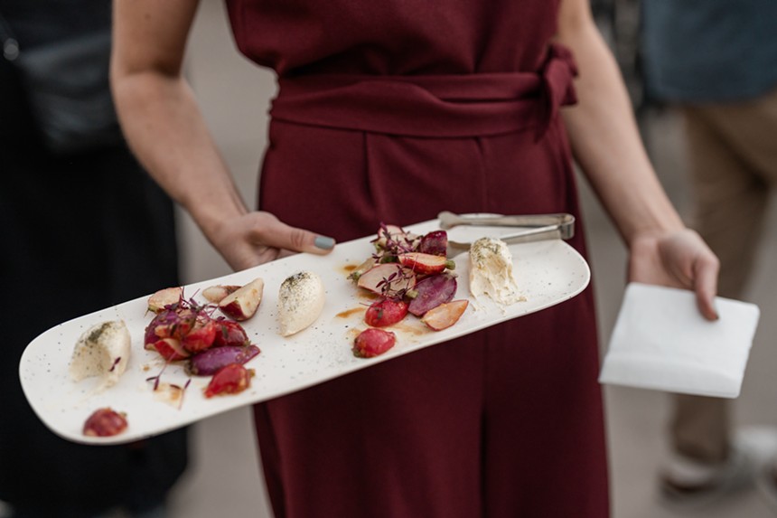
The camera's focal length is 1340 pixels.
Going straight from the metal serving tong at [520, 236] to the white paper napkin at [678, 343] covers 19.4 centimetres.
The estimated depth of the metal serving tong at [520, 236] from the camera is 113.5 centimetres.
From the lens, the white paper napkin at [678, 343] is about 121.2 centimetres away.
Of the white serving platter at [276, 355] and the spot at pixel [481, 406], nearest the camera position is the white serving platter at [276, 355].
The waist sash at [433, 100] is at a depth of 114.8 centimetres.
